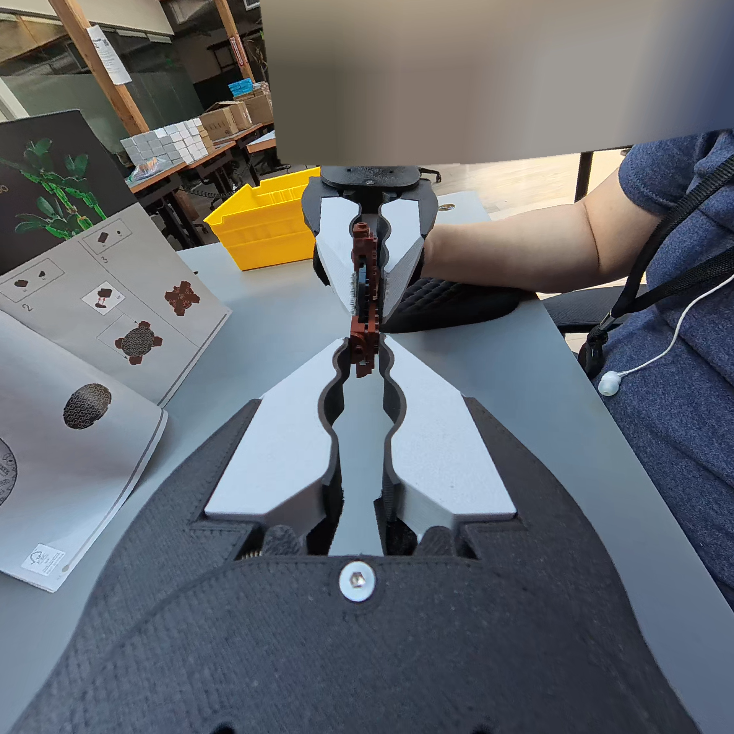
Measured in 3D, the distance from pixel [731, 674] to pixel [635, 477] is 3.6in.
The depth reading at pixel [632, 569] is 6.7in.
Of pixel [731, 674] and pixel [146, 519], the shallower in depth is pixel [146, 519].
